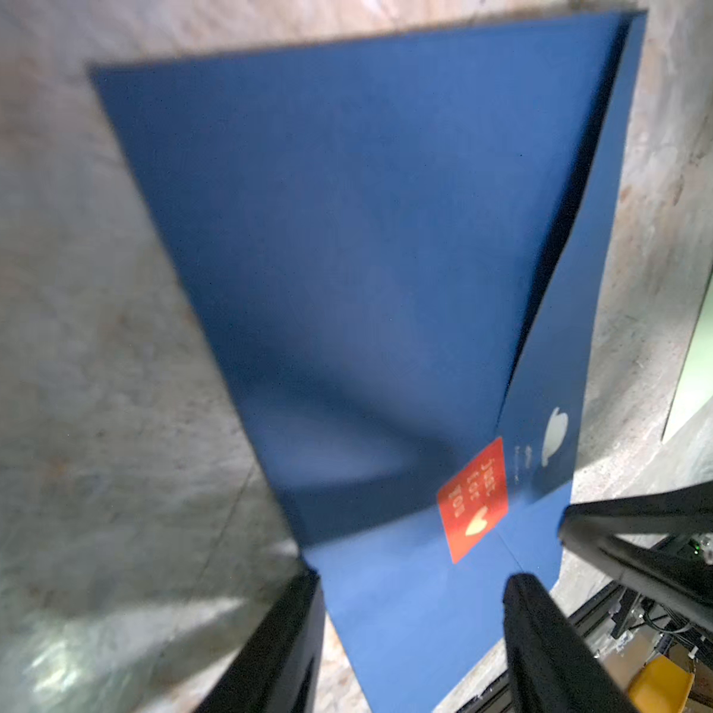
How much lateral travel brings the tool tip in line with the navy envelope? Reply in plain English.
0.8 centimeters left, approximately.

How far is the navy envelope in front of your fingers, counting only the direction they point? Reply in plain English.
1.0 centimeters along the approach axis.

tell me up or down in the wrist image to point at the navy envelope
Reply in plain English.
Camera frame says up.

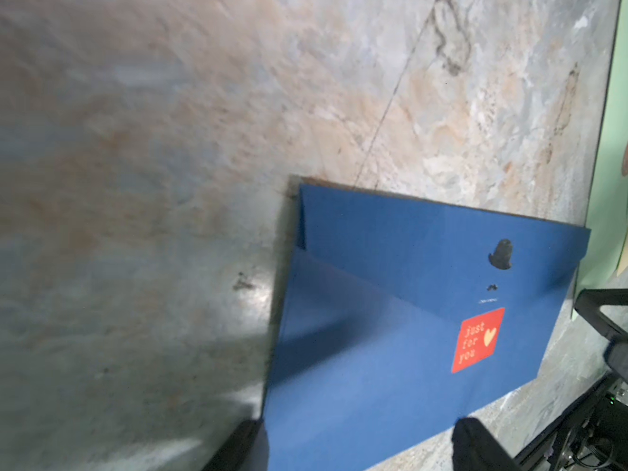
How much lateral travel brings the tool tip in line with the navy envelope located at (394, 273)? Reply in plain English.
1.3 centimeters right, approximately.

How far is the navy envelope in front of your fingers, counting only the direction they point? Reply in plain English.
3.5 centimeters along the approach axis.

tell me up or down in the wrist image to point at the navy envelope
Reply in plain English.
Camera frame says up.

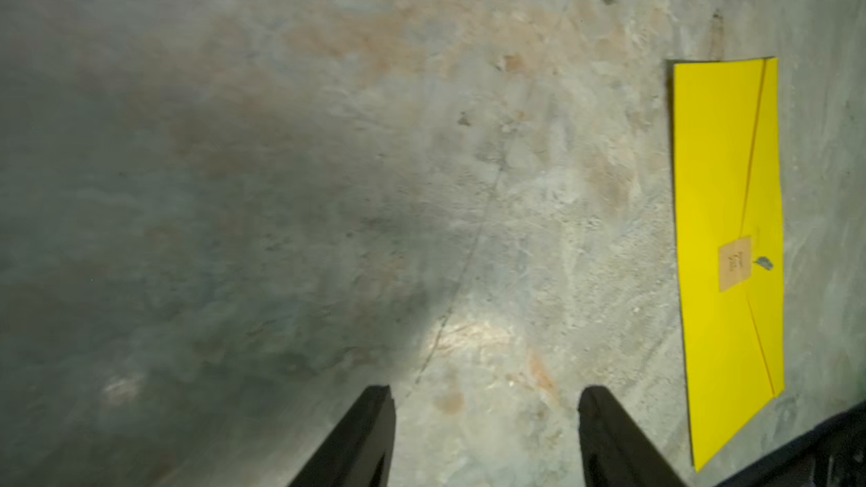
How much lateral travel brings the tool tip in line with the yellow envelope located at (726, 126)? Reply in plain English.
14.1 centimeters right, approximately.

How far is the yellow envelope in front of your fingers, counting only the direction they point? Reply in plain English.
13.8 centimeters along the approach axis.

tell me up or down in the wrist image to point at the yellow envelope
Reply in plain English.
Camera frame says up.

